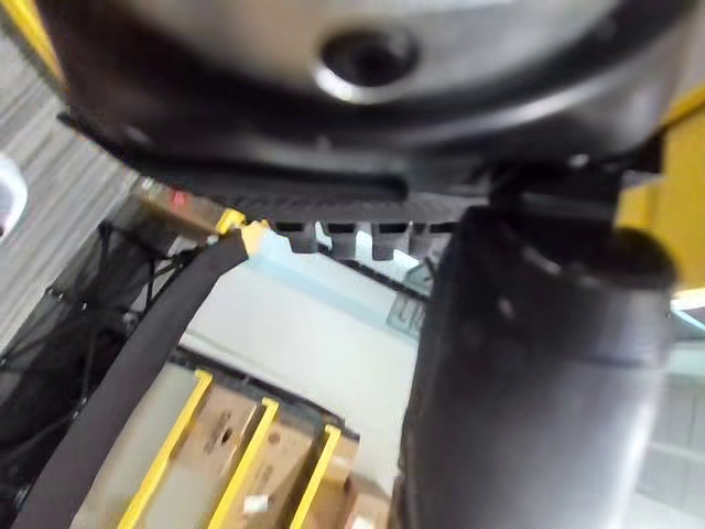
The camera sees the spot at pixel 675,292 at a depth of 0.048 m.
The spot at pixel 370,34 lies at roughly 0.040 m from the camera.
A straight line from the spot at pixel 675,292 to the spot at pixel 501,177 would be 0.030 m long.
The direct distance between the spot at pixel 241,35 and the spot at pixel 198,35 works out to 0.005 m.
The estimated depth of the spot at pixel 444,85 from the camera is 0.044 m.
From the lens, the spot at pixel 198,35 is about 0.040 m away.
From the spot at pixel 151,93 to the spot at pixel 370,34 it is 0.032 m.
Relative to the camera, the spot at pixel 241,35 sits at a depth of 0.041 m.
